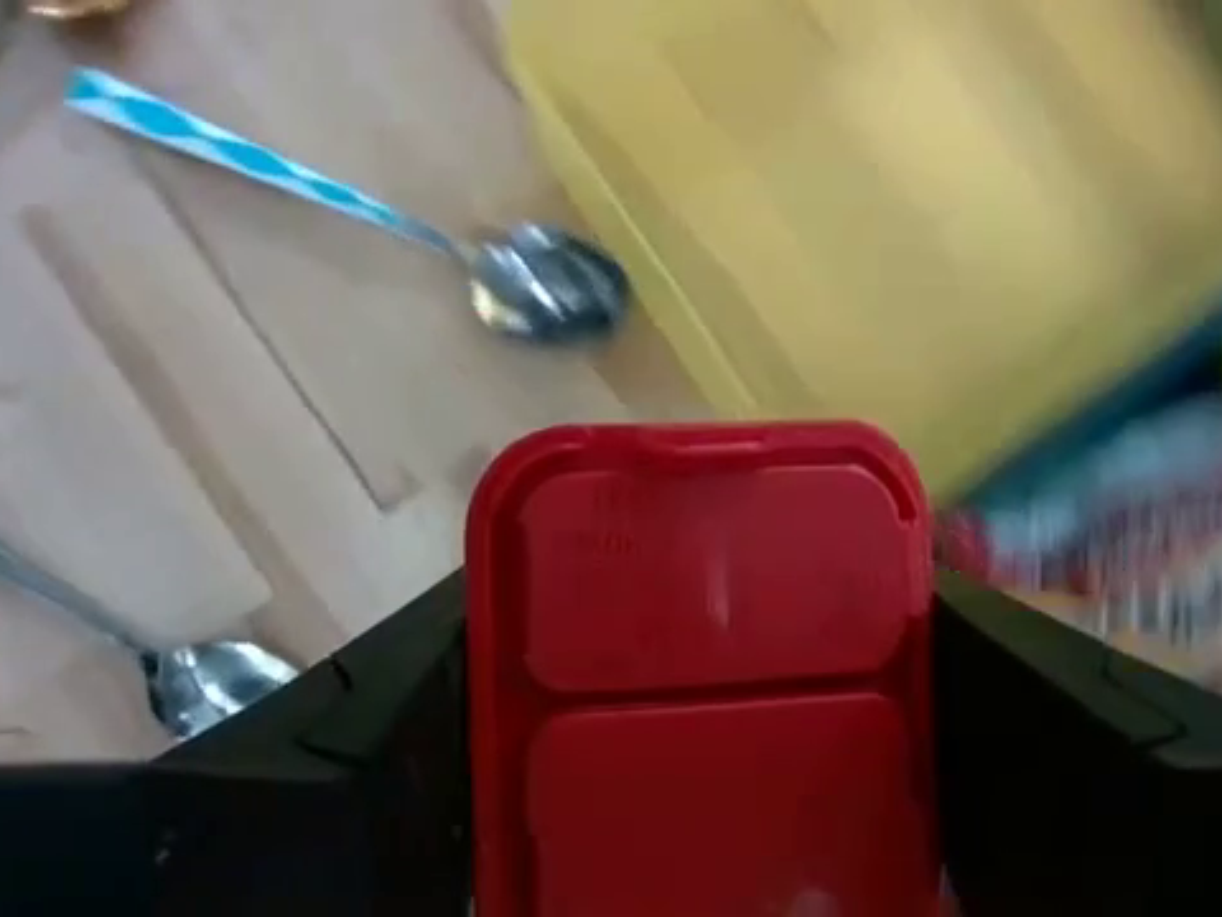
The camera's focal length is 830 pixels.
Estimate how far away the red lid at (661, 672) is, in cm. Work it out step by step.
True size: about 4.4 cm
Opposite edges: (472, 677), (925, 667)
Size in pixels = sqrt((925 - 472)^2 + (677 - 667)^2) = 453 px
Distance from the camera = focal length * true size / size in pixels = 830 * 4.4 / 453 = 8.1 cm
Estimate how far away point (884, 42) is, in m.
0.310
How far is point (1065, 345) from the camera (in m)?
0.304
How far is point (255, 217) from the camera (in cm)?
28.5
